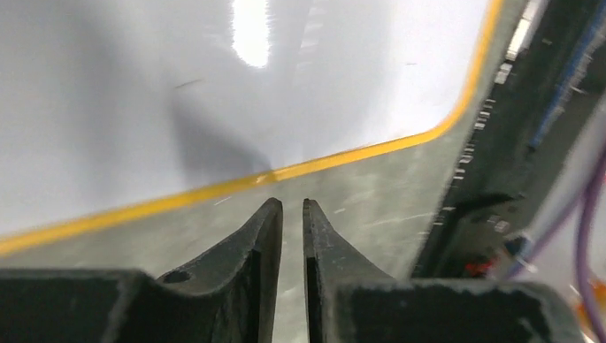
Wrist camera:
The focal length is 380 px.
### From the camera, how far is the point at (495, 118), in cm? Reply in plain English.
About 22.4 cm from the camera.

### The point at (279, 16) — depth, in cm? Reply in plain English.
Estimated at 13.0 cm.

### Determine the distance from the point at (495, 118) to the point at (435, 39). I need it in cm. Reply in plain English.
roughly 8.3 cm

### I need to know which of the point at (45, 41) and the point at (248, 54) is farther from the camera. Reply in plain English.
The more distant is the point at (248, 54).

